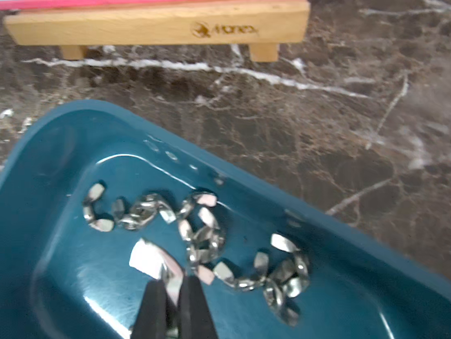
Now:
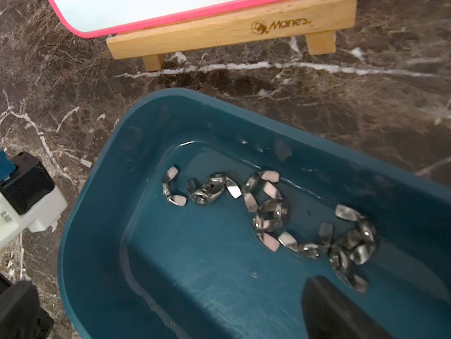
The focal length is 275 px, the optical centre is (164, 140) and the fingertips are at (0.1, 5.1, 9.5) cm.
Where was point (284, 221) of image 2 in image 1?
[220, 251]
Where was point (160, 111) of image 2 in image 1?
[78, 125]
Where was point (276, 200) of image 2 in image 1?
[212, 229]
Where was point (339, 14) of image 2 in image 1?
[288, 27]
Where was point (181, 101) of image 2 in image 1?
[104, 115]
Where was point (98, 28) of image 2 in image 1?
out of view
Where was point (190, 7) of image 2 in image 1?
out of view
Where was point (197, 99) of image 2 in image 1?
[124, 118]
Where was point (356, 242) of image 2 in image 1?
[290, 274]
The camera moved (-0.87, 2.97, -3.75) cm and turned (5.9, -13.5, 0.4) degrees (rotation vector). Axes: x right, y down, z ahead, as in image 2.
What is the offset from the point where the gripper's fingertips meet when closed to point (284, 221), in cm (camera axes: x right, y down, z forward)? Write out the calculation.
Same point in image 1: (220, 251)
Lens distortion: small
With the camera's turn undone = (220, 251) rotated by (-5.9, 13.5, -0.4) degrees = (298, 296)
Disparity in y = 296 - 221 = 75 px
Pixels from centre = 296 - 140 = 156 px
Depth = (focal length * move down - pixels from centre * move ahead) / disparity = (275 * 2.97 - 156 * (-3.75)) / 75 = (816.75 - (-585)) / 75 = 1401.75 / 75 = 18.7 cm
Right of the camera ≈ 8.2 cm
Down from the camera ≈ 5.2 cm
From the fingertips = (right, down, depth) - fingertips = (8.2, 5.2, 18.7) - (0.1, 5.1, 9.5) = (8.1, 0.1, 9.2) cm
Between the fingers? no
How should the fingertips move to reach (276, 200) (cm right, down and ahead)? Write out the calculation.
Same point in image 1: (212, 229)
Lens distortion: small
With the camera's turn undone = (212, 229) rotated by (-5.9, 13.5, -0.4) degrees = (288, 269)
Disparity in y = 269 - 200 = 69 px
Pixels from centre = 269 - 140 = 129 px
Depth = (focal length * move down - pixels from centre * move ahead) / disparity = (275 * 2.97 - 129 * (-3.75)) / 69 = (816.75 - (-483.75)) / 69 = 1300.5 / 69 = 18.8 cm
Right of the camera ≈ 7.7 cm
Down from the camera ≈ 3.9 cm
From the fingertips = (right, down, depth) - fingertips = (7.7, 3.9, 18.8) - (0.1, 5.1, 9.5) = (7.6, -1.2, 9.3) cm
Between the fingers? no
